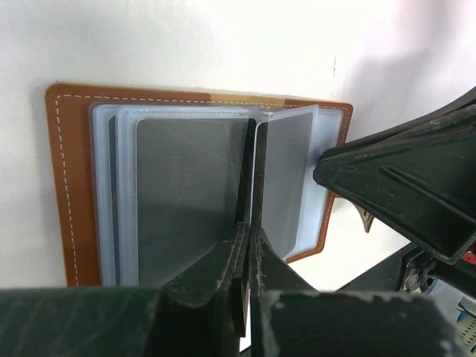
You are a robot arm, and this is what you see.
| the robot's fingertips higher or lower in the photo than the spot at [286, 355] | higher |
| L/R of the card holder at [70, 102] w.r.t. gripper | left |
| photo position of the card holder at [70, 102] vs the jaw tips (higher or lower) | higher |
